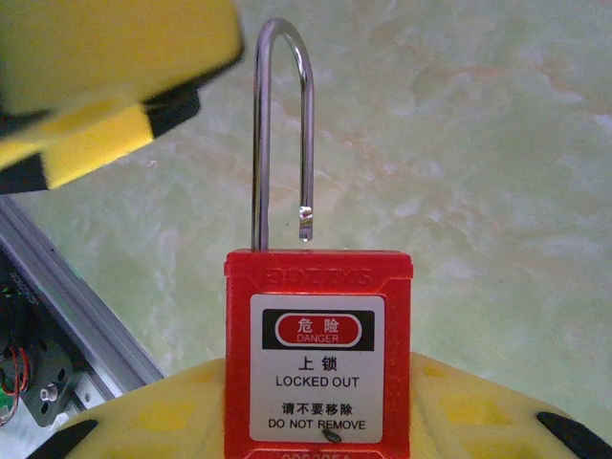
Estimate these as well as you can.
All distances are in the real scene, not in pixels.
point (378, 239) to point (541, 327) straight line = 8.5 centimeters
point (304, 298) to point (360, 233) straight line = 13.3 centimeters
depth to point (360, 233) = 20.4 centimeters
